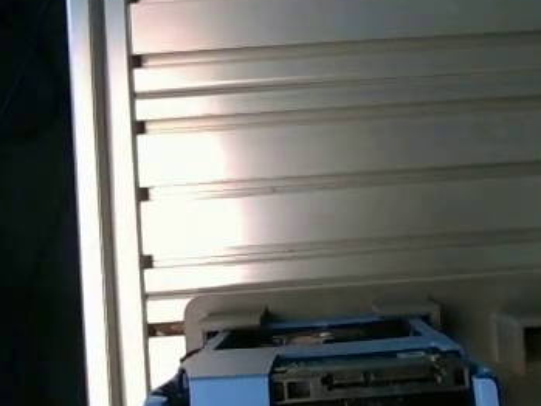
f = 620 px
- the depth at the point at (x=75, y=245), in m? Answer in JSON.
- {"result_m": 1.210}
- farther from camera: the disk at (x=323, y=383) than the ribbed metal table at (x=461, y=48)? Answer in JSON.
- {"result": false}
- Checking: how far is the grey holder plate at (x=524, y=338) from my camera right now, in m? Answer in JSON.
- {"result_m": 0.338}
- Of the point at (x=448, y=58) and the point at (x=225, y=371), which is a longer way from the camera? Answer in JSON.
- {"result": "point at (x=448, y=58)"}
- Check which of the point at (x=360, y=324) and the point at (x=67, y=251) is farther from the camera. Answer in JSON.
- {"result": "point at (x=67, y=251)"}
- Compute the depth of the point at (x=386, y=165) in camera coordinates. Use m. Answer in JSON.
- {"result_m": 0.361}
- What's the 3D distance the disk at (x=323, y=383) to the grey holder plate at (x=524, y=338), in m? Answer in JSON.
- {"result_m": 0.184}
